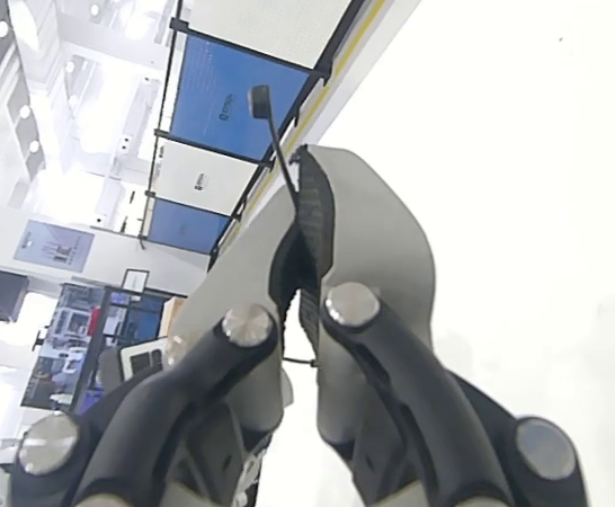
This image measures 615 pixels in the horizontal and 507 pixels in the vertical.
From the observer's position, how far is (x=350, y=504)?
0.46 meters

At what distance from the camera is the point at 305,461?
22.64 inches

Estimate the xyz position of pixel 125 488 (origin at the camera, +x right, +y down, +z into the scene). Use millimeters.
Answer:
(-21, 28, 65)

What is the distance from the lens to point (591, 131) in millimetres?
274

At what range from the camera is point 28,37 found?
24.220 feet

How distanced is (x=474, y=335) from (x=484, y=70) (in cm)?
21.1

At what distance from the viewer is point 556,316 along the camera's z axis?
27.6 centimetres

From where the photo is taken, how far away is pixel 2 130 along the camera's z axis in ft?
25.13

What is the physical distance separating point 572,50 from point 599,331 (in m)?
0.17

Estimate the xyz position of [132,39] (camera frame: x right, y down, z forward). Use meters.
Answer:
(-2.694, -3.445, 7.662)

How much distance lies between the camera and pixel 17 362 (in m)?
5.68

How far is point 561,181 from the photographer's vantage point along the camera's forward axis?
11.43 inches

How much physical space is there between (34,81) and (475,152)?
28.545 feet

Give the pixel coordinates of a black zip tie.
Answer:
[269, 132]
